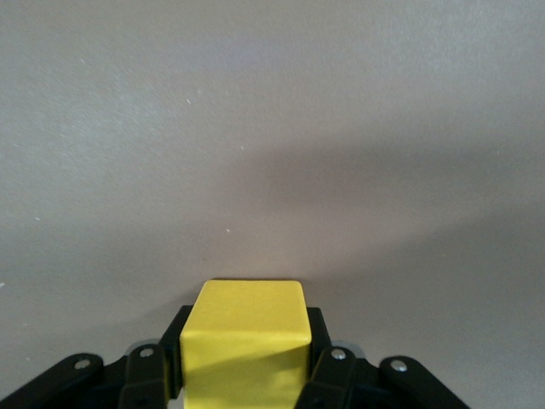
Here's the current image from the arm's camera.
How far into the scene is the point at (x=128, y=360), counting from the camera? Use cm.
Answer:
approximately 11.0cm
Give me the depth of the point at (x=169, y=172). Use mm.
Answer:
approximately 160mm
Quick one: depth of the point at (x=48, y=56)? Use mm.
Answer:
approximately 149mm
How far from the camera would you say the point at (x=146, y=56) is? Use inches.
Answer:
approximately 5.9in
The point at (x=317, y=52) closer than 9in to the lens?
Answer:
yes
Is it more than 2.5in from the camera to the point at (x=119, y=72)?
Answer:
yes
